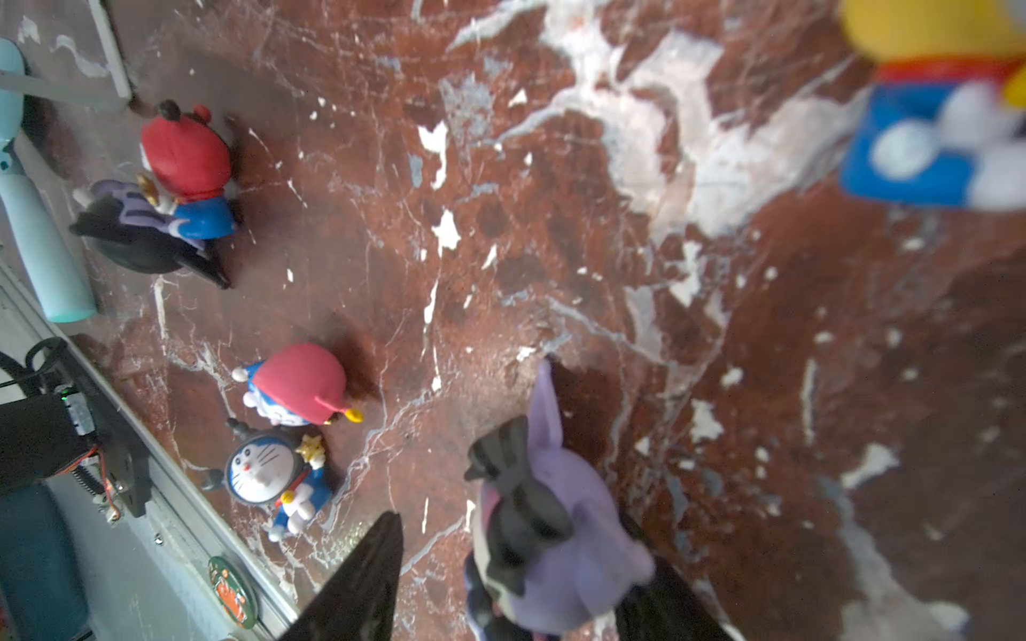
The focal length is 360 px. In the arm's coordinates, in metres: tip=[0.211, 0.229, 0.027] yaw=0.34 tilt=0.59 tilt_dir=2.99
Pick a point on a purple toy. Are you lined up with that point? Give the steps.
Purple toy: pixel (560, 516)
Spot straight below the gripper: (527, 487)
Offset right in the picture ≈ 0.021 m
Offset up in the picture ≈ 0.020 m (as if seen from straight overhead; perspective puts the point's pixel below the landing spot)
Picture right, in the arm's axes = (cos(yaw), sin(yaw)) = (cos(0.34), sin(0.34)) = (0.943, 0.333)
Picture up, in the arm's axes = (-sin(yaw), cos(yaw)) = (-0.333, 0.943)
Move = offset right × picture right + offset up × picture up = 0.021 × (0.943, 0.333) + 0.020 × (-0.333, 0.943) = (0.013, 0.026) m
Target = tip + move = (0.211, 0.229) + (0.013, 0.026) = (0.224, 0.255) m
Distance to move = √(0.013² + 0.026²) = 0.029 m
Lined up (within 0.02 m)? 0.029 ≥ 0.02, so no
